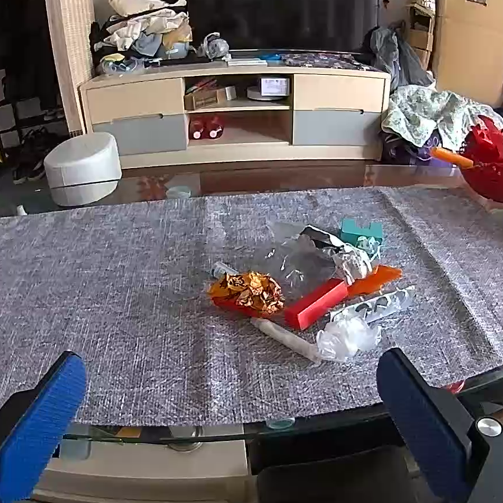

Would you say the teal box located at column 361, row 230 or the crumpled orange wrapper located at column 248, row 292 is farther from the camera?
The teal box.

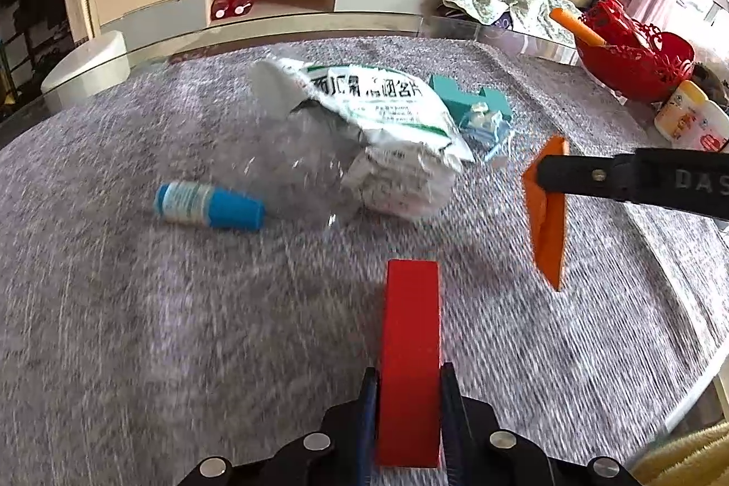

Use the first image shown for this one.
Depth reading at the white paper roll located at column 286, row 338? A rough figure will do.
0.34m.

